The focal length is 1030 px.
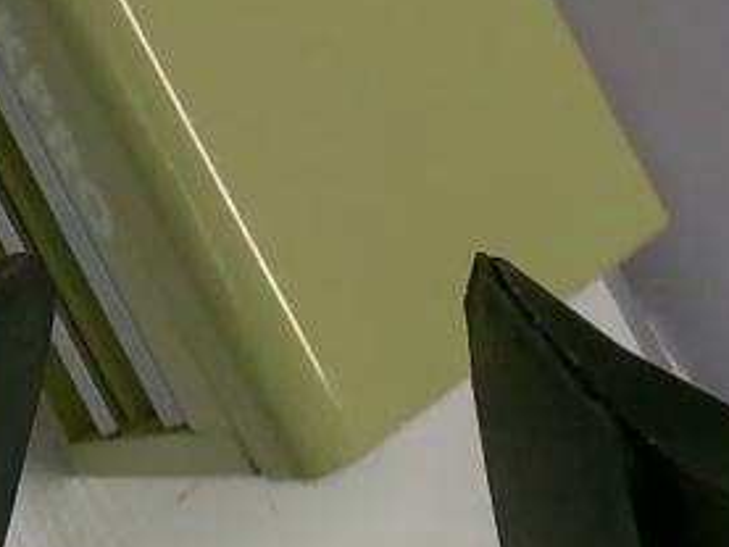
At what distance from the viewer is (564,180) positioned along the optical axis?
29.4 cm

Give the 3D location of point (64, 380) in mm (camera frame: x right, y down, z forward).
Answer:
(-114, 40, 389)

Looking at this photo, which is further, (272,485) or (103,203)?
(272,485)

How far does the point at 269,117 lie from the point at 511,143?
0.07 m

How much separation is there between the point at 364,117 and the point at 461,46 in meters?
0.04

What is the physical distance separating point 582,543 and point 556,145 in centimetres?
21.0

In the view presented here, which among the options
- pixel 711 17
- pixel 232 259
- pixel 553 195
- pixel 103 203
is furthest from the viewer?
pixel 711 17

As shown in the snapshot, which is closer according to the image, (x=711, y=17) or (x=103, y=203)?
(x=103, y=203)

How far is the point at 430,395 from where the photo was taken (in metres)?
0.26

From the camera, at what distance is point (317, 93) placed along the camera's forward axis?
25.8cm

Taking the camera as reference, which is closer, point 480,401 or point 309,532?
point 480,401

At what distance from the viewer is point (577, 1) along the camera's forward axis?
545 millimetres

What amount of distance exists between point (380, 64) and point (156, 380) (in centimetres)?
11.0

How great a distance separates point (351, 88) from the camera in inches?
10.37

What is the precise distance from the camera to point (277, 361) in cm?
24.4

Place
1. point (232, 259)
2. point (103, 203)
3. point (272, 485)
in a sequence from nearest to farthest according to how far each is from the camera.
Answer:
1. point (232, 259)
2. point (103, 203)
3. point (272, 485)

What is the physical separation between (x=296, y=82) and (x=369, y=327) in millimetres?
63

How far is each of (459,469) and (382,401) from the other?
0.27 meters

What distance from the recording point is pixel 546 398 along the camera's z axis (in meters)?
0.11

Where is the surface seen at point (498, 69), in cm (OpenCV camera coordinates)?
(3.8, -5.8, 28.9)

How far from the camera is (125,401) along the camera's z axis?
13.57 inches

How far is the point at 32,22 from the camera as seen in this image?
9.90 inches

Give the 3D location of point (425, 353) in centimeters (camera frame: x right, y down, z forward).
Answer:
(1.5, 1.9, 26.0)
